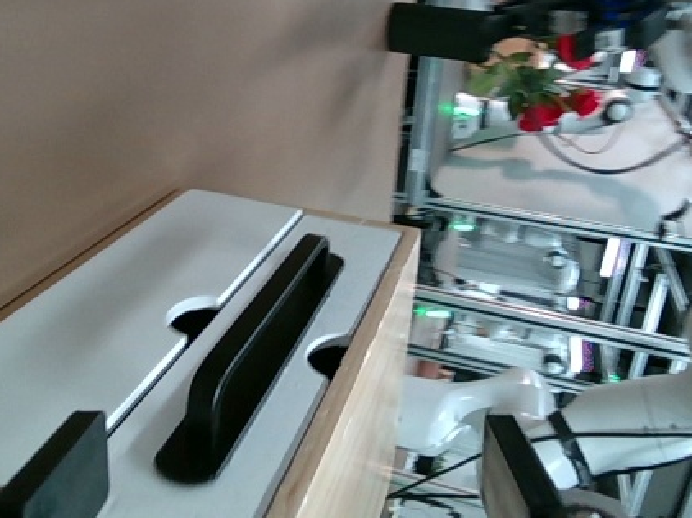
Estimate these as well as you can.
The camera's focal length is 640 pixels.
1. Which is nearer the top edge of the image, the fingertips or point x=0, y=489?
The fingertips.
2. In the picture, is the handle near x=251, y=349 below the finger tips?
No.
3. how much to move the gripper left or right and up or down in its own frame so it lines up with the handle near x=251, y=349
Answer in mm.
32 millimeters left / 31 millimeters down.
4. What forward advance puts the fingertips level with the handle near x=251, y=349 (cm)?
Approximately 14.4 centimeters.
